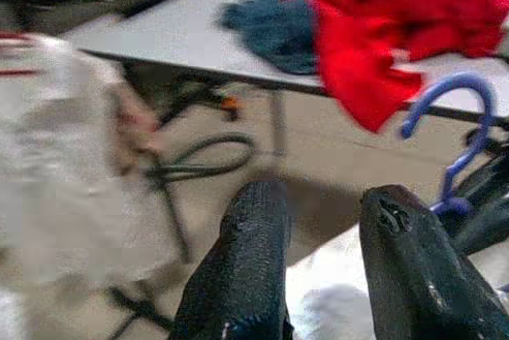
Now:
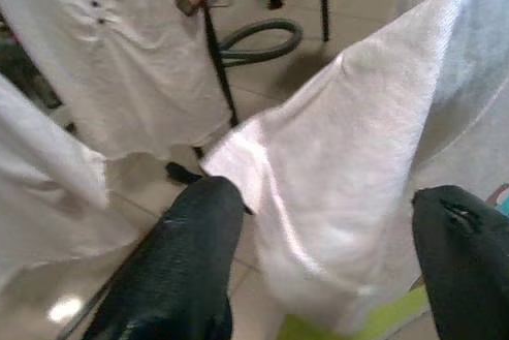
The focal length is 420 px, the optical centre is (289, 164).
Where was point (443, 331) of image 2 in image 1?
on the gripper
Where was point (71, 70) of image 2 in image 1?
[0, 217]
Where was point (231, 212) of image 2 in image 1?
on the gripper
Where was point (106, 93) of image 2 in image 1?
[37, 237]
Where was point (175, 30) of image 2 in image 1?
[112, 178]
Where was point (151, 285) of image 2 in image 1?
on the gripper
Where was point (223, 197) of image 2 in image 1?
on the gripper
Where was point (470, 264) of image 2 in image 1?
on the gripper
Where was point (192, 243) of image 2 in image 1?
on the gripper
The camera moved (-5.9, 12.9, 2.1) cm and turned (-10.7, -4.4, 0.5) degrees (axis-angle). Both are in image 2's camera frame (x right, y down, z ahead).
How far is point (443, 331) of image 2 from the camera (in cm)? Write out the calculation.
Same point in image 1: it moves with the camera, so can't triangulate
Estimated depth ≈ 8.2 cm
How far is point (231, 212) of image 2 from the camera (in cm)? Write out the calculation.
Same point in image 1: it moves with the camera, so can't triangulate
Estimated depth ≈ 9.3 cm
